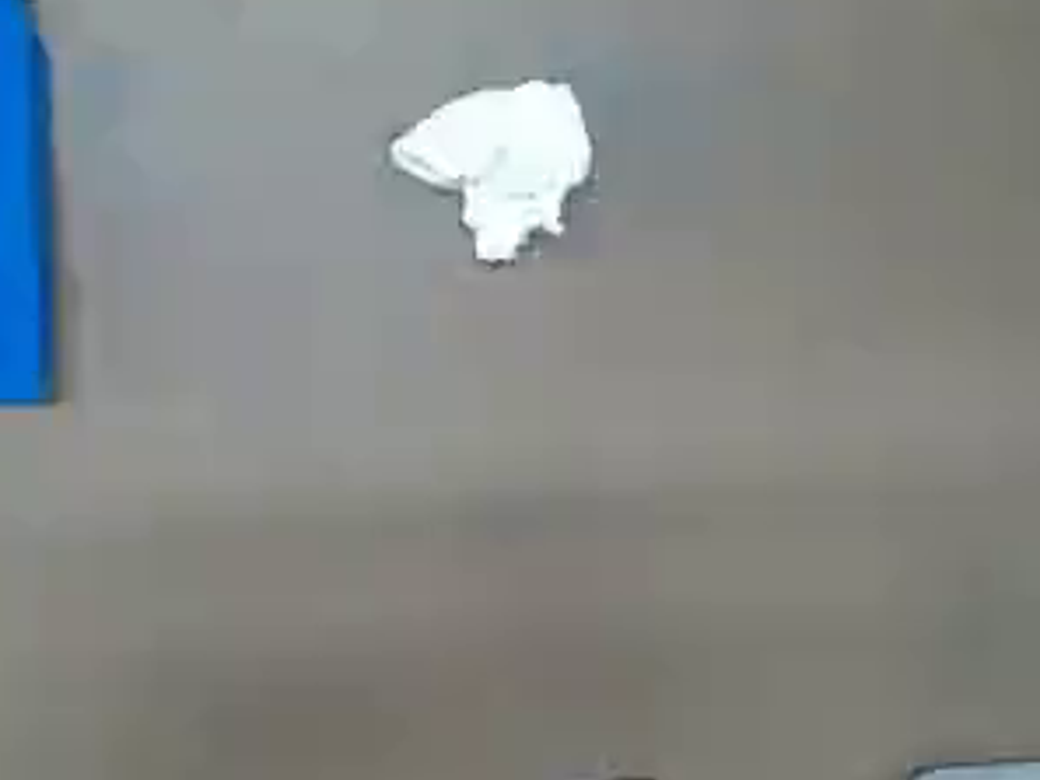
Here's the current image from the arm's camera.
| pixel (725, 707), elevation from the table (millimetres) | 0 |
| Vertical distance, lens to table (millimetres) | 622 |
